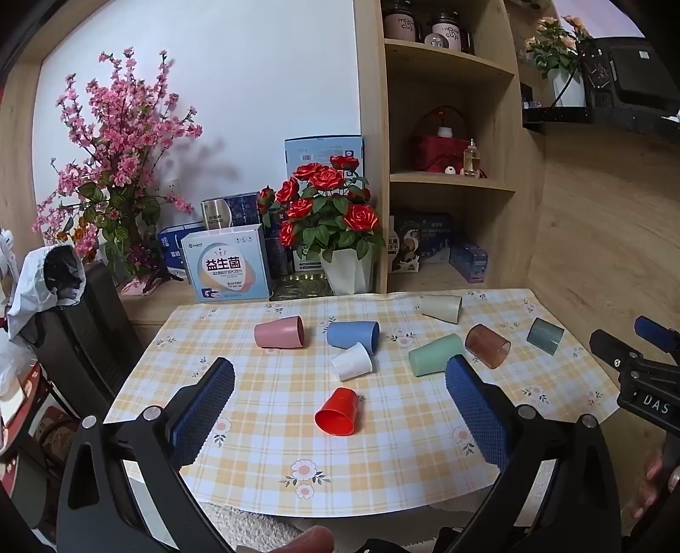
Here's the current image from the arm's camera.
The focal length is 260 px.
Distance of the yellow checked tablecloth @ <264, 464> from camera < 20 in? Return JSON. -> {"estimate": true}
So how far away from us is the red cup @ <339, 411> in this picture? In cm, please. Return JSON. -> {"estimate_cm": 36.1}
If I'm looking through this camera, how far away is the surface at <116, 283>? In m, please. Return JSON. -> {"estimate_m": 0.971}
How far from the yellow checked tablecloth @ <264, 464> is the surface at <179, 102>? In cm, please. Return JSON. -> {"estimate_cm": 123.1}
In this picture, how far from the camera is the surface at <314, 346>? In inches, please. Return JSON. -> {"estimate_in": 23.1}
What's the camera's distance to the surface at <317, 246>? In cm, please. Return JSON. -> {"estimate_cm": 68.5}
